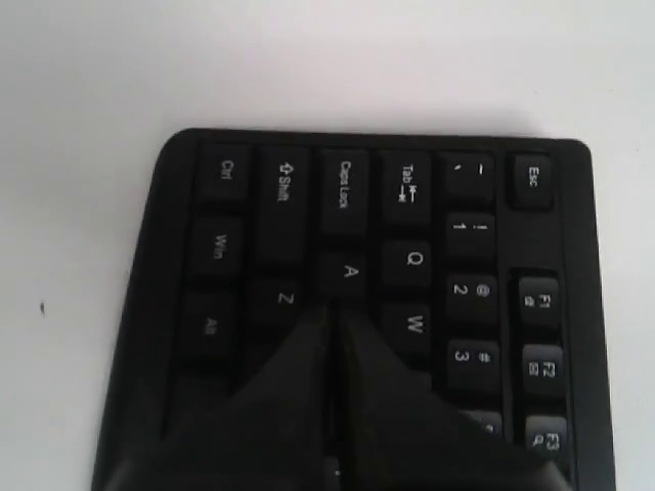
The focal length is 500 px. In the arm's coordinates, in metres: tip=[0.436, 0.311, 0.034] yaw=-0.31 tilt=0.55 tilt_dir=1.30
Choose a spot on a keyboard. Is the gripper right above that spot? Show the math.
Keyboard: at (461, 237)
Spot straight below the gripper: (332, 355)
Gap right in the image ≈ 0.037 m
Gap up in the image ≈ 0.036 m
Image right, in the arm's axes = (cos(yaw), sin(yaw)) = (cos(-0.31), sin(-0.31)) = (0.952, -0.305)
Image up, in the arm's axes = (-sin(yaw), cos(yaw)) = (0.305, 0.952)
Move = gap right · image right + gap up · image up = 0.037 · (0.952, -0.305) + 0.036 · (0.305, 0.952) = (0.046, 0.023) m
Target = tip + move = (0.436, 0.311) + (0.046, 0.023) = (0.482, 0.334) m
Distance to move = √(0.046² + 0.023²) = 0.051 m
Lined up (within 0.02 m)? 0.051 ≥ 0.02, so no
